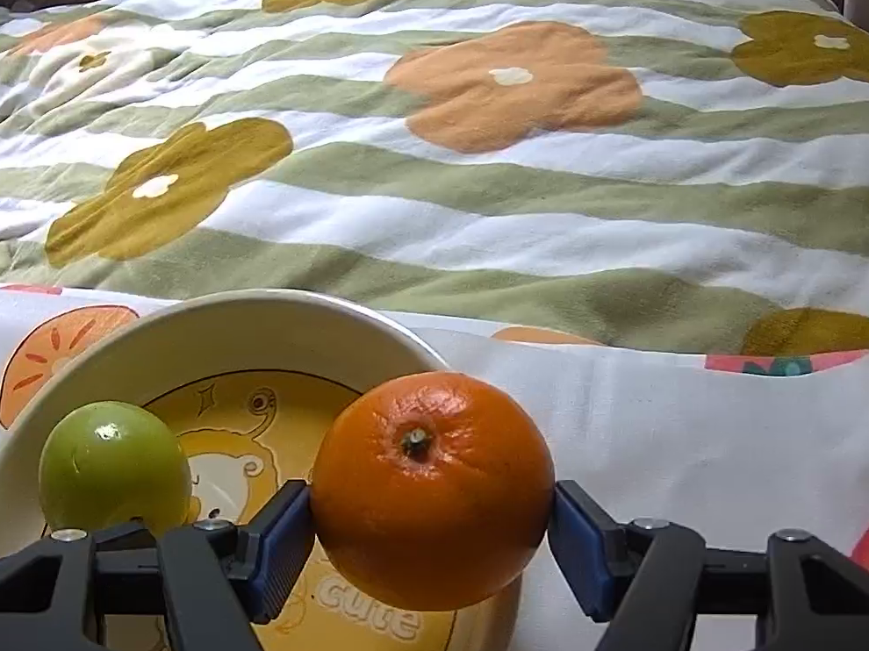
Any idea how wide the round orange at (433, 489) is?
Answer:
1.9 in
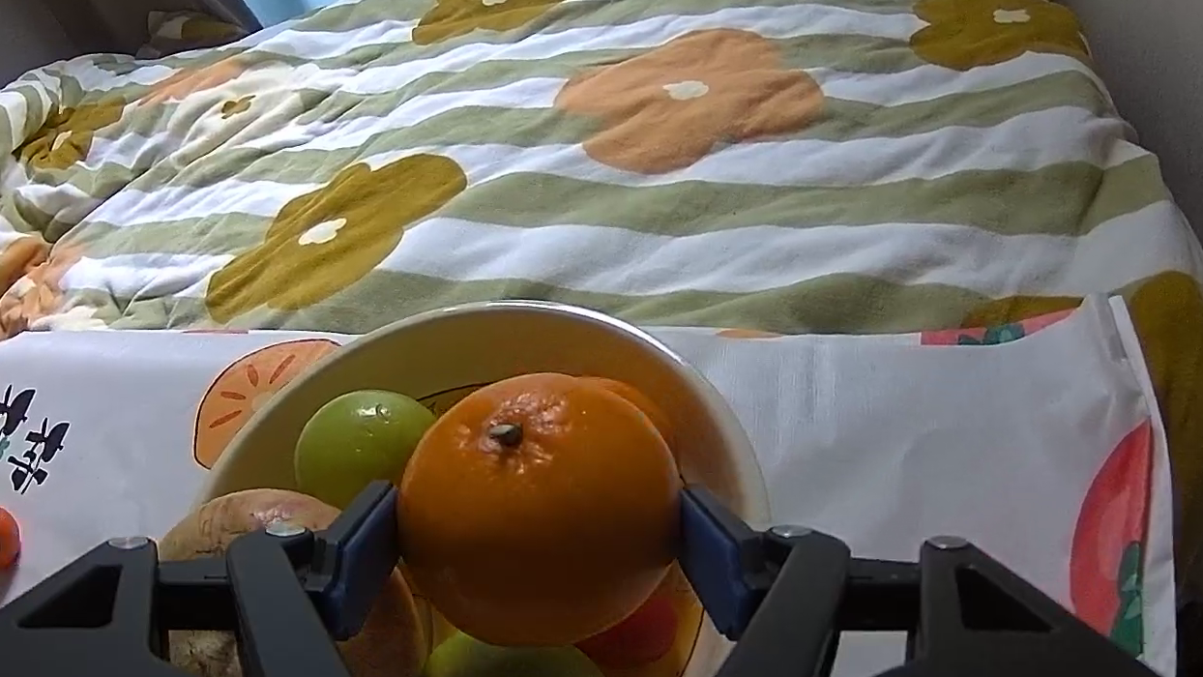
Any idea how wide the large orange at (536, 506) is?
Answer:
2.0 in
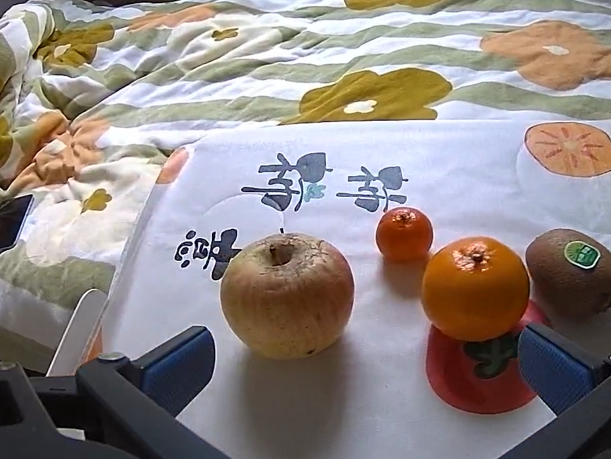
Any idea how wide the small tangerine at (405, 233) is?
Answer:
1.5 in
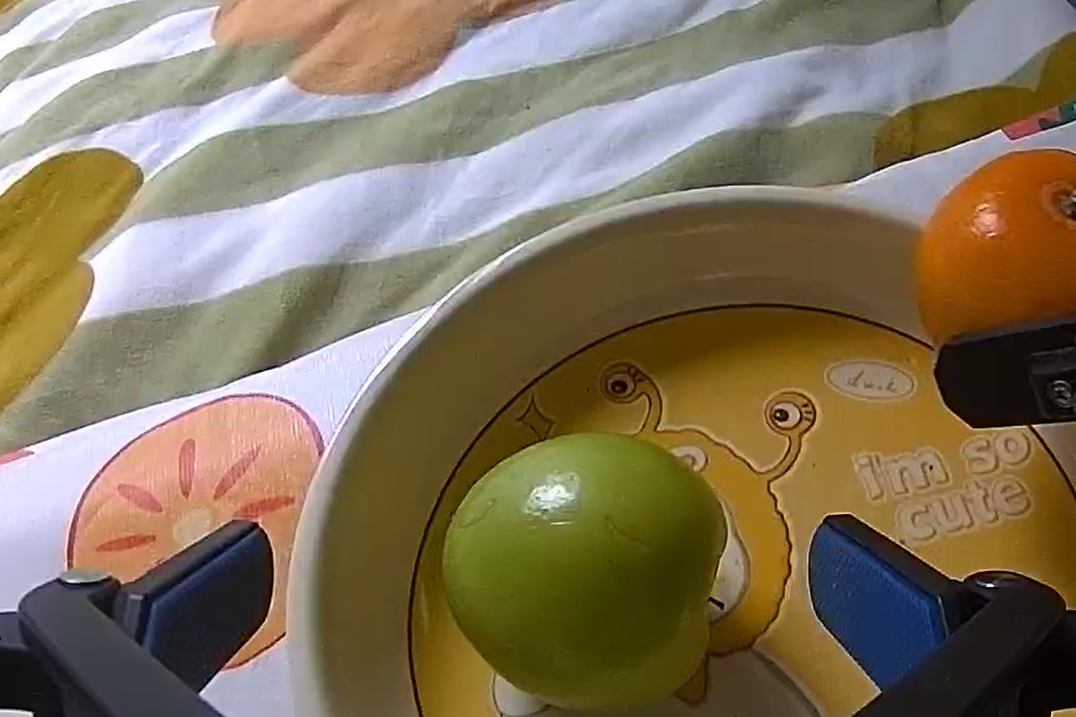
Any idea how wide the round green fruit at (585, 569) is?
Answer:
2.0 in
